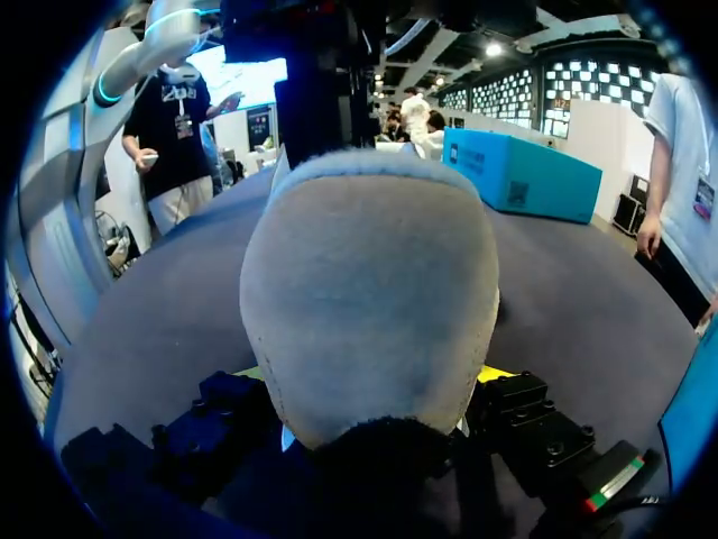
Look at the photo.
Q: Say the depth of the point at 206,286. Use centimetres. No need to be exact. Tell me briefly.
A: It's roughly 20 centimeters from the lens.
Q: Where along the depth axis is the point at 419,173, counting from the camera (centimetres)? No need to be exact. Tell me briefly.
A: Around 5 centimeters.
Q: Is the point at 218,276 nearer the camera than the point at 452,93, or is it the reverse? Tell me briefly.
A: The closer one is the point at 218,276.
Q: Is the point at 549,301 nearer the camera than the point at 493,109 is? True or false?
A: true
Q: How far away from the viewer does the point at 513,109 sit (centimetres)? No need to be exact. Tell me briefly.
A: Depth: 410 centimeters.
